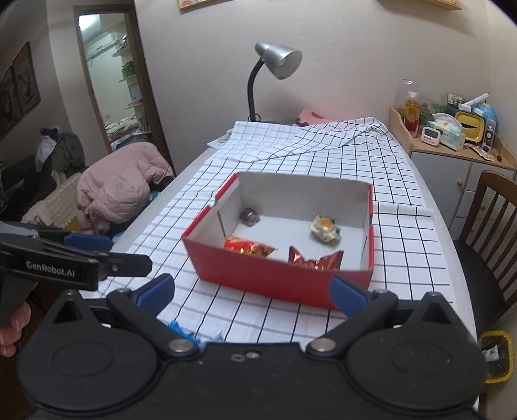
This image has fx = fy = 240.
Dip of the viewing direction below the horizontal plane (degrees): 36
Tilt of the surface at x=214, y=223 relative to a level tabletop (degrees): 89
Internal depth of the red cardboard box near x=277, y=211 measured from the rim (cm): 10.3
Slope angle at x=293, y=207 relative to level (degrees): 86
